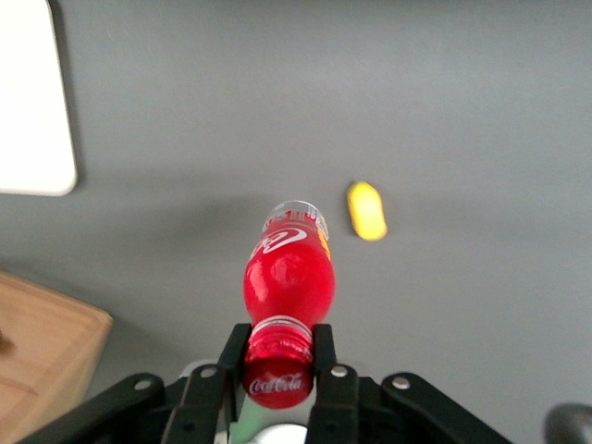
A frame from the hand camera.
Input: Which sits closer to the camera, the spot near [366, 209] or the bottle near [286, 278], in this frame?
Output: bottle
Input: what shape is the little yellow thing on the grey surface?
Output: a rounded oblong
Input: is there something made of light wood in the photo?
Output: yes, at the lower left
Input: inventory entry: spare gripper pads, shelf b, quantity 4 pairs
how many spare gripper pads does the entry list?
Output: the entry lists 4 pairs of spare gripper pads.
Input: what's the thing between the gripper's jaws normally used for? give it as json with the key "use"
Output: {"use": "holding a drink"}
